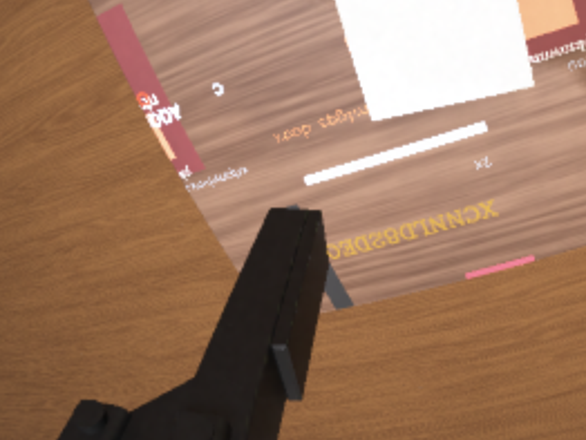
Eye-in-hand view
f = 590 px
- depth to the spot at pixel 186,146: 331 millimeters
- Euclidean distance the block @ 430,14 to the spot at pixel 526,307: 1212 millimeters
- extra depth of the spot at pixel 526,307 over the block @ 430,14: 1076 millimeters
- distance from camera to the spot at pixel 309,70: 286 millimeters
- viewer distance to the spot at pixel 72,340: 1762 millimeters
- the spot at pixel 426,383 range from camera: 1488 millimeters
